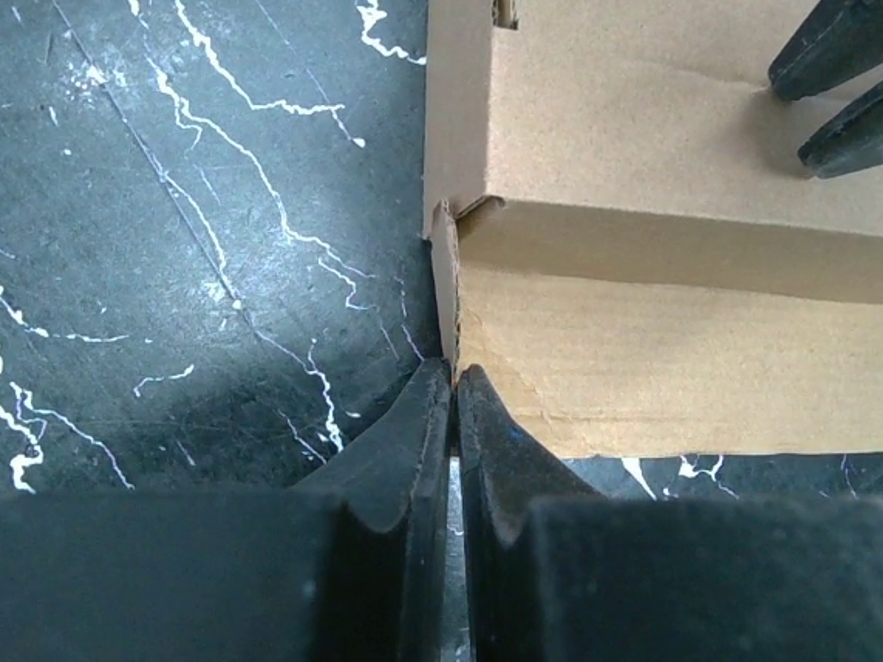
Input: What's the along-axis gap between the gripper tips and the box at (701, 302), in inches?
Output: Around 1.2 in forward.
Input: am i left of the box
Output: yes
